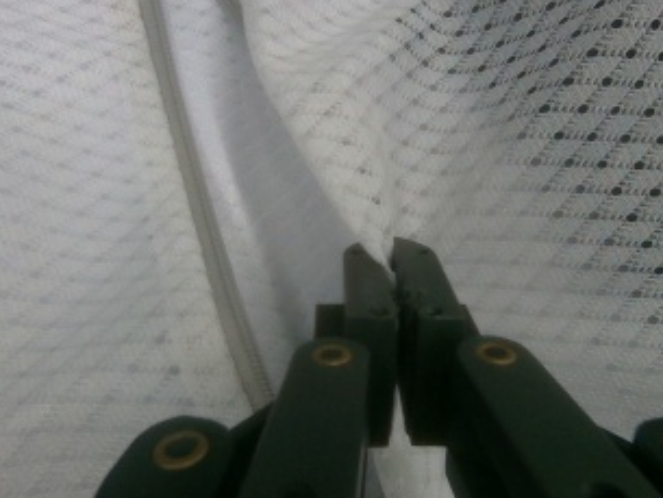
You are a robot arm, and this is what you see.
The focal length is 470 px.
Input: From the camera, how far is the point at (x=477, y=444)?
Output: 67 mm
Input: Depth of the point at (x=51, y=33) from the viewer?
Output: 142 mm
Input: Less than 90 mm from the camera: is that where the point at (x=535, y=438) is? Write 1 for yes and 0 for no.
Output: 1
Input: From where this photo was taken, how far away is the point at (x=364, y=233)?
Output: 122 mm
Input: Of the two, the point at (x=533, y=251) and the point at (x=331, y=362), which one is farther back?
Output: The point at (x=533, y=251)
